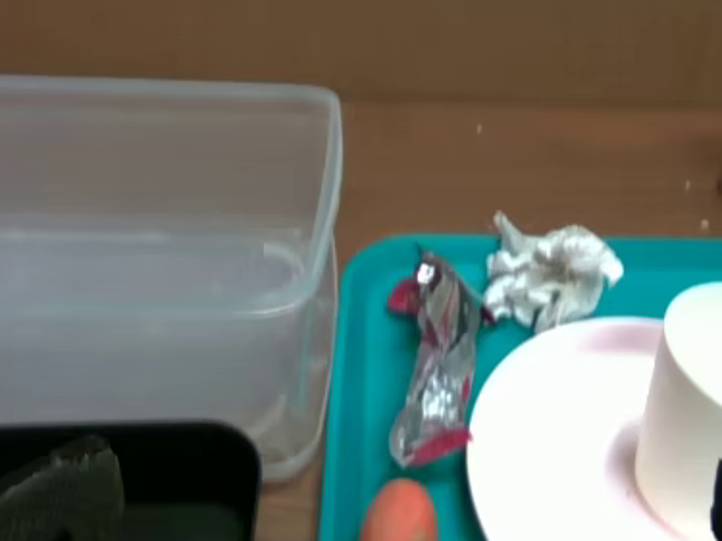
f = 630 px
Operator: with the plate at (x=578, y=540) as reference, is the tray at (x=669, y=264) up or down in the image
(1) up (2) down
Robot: 1
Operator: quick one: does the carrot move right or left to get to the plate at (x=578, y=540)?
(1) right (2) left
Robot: 1
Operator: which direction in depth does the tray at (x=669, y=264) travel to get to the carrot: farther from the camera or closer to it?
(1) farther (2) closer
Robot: 2
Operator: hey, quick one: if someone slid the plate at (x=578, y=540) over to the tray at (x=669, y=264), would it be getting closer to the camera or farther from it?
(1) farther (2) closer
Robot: 1
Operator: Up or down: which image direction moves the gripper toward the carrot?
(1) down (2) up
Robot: 1
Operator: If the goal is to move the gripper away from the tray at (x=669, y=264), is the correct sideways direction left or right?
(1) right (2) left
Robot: 2
